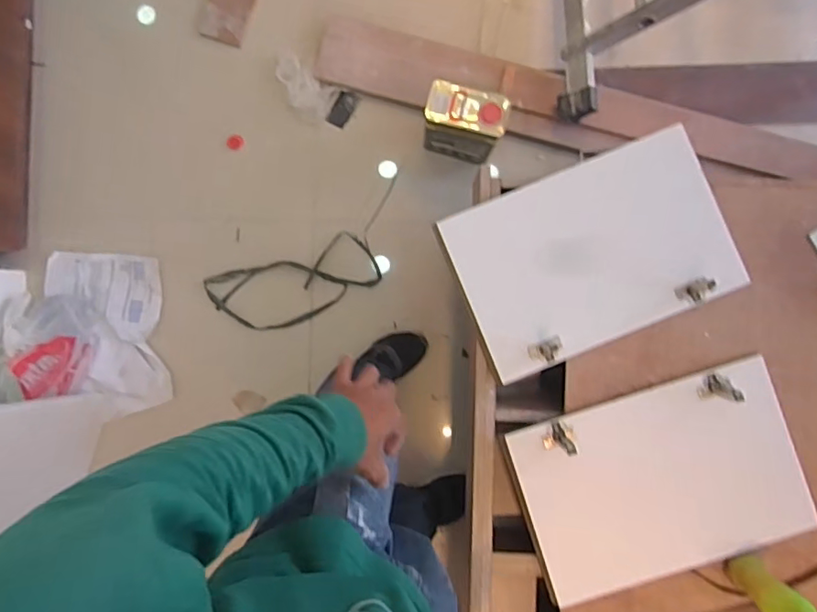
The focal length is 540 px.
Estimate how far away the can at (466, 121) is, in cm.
123.7
